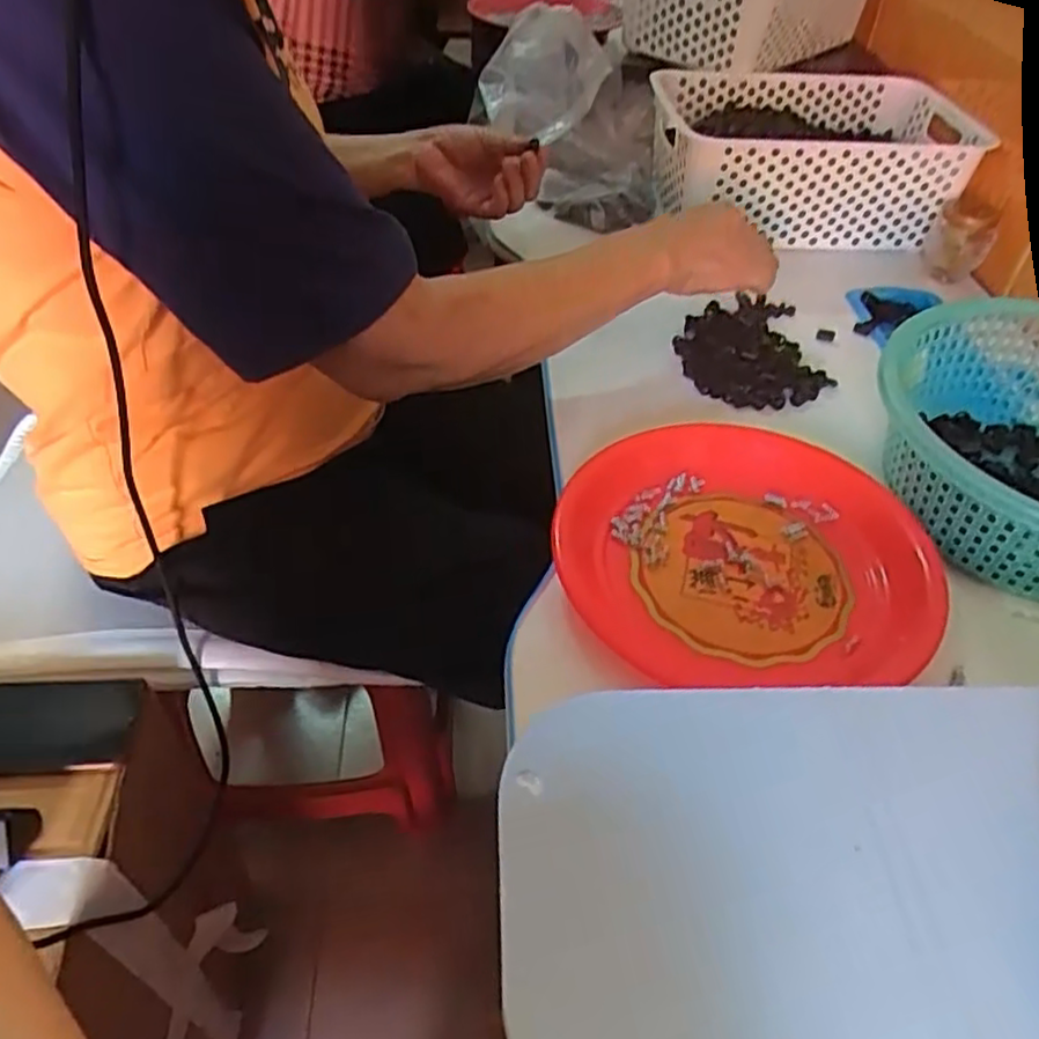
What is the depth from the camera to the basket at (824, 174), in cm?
81.1
